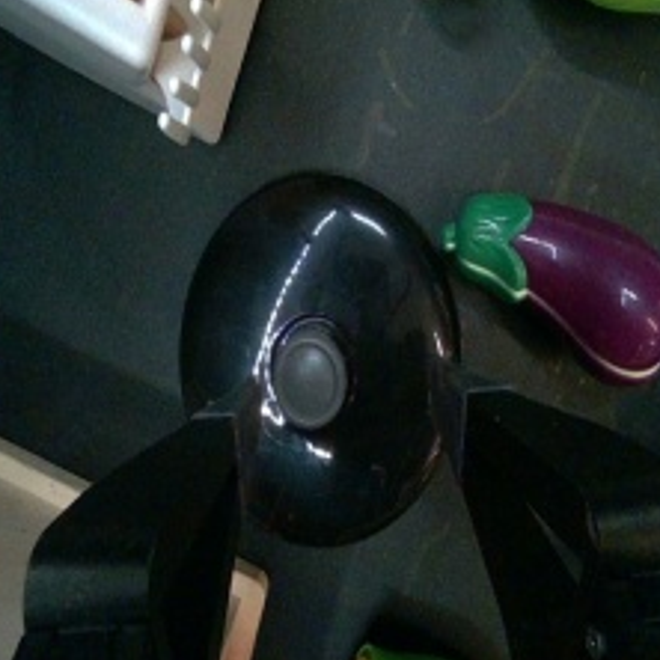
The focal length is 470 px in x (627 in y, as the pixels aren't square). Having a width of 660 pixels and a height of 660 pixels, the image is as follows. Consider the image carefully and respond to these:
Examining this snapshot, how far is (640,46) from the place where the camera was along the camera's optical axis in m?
0.17

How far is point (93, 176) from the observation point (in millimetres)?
192

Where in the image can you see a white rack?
(179, 22)

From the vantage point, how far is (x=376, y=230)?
171mm

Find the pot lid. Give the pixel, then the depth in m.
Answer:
[325, 364], 0.161 m

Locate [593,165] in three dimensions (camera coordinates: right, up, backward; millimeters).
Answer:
(99, 46, -171)

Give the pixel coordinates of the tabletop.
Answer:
[521, 66]

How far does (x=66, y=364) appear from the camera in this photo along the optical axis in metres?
0.20

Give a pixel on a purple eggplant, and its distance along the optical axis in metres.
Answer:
(587, 275), 0.147 metres

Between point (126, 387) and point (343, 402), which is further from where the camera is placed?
point (126, 387)

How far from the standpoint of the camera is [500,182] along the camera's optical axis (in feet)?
0.57

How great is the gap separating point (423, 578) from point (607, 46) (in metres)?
0.17

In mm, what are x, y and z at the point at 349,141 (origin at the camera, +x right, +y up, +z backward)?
(8, 55, -180)

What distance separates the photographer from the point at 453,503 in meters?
0.19

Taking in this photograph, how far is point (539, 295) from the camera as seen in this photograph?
15.5 cm

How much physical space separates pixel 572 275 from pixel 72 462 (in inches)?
8.18

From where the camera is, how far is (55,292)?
0.654ft

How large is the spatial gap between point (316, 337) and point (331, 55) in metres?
0.08

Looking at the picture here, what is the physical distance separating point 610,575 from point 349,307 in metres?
0.11
